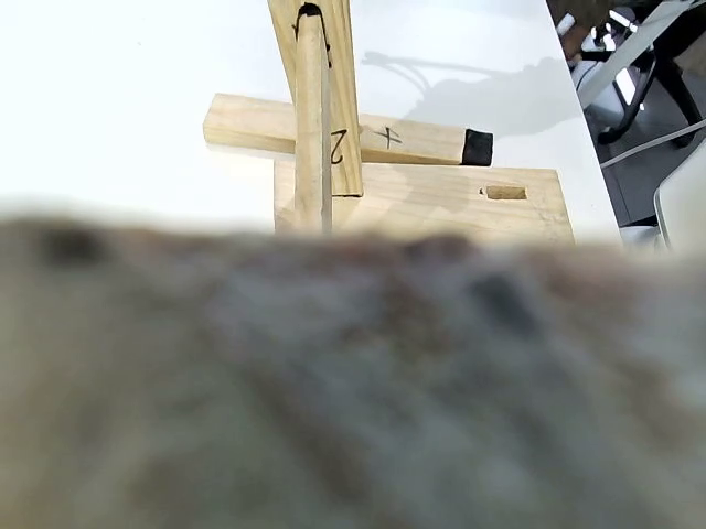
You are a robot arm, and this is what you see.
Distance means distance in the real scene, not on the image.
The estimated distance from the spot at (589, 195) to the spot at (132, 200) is 0.397 m.
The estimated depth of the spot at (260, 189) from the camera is 0.266 m.
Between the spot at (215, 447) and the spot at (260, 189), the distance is 0.227 m.
